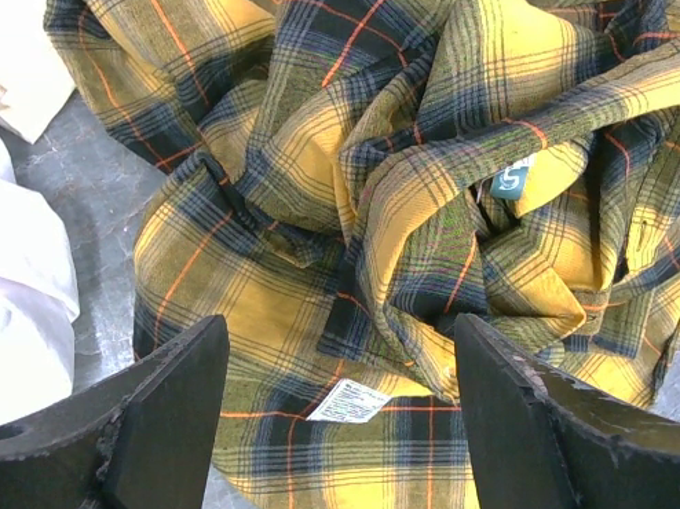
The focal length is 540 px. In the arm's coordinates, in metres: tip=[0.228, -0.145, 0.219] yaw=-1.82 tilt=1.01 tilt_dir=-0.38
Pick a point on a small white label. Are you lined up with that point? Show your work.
Small white label: at (353, 402)
Spot straight below the gripper: (286, 324)
Error right in the image ≈ 0.038 m
Error up in the image ≈ -0.045 m
Image right, in the arm's axes = (cos(yaw), sin(yaw)) = (cos(-1.82), sin(-1.82)) = (-0.247, -0.969)
Image up, in the arm's axes = (-sin(yaw), cos(yaw)) = (0.969, -0.247)
Move = error right × image right + error up × image up = 0.038 × (-0.247, -0.969) + (-0.045) × (0.969, -0.247) = (-0.053, -0.026) m
New position = tip + move = (0.228, -0.145) + (-0.053, -0.026) = (0.175, -0.171) m
Distance to move = √((-0.053)² + (-0.026)²) = 0.059 m
Lined up (within 0.02 m)? 0.059 ≥ 0.02, so no
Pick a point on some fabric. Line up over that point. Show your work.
Fabric: at (333, 105)
Spot straight below the gripper: (286, 324)
Error right in the image ≈ 0.014 m
Error up in the image ≈ 0.096 m
Image right, in the arm's axes = (cos(yaw), sin(yaw)) = (cos(-1.82), sin(-1.82)) = (-0.247, -0.969)
Image up, in the arm's axes = (-sin(yaw), cos(yaw)) = (0.969, -0.247)
Move = error right × image right + error up × image up = 0.014 × (-0.247, -0.969) + 0.096 × (0.969, -0.247) = (0.090, -0.037) m
New position = tip + move = (0.228, -0.145) + (0.090, -0.037) = (0.318, -0.182) m
Distance to move = √(0.090² + (-0.037)²) = 0.097 m
Lined up before the move (within 0.02 m)? 0.097 ≥ 0.02, so no
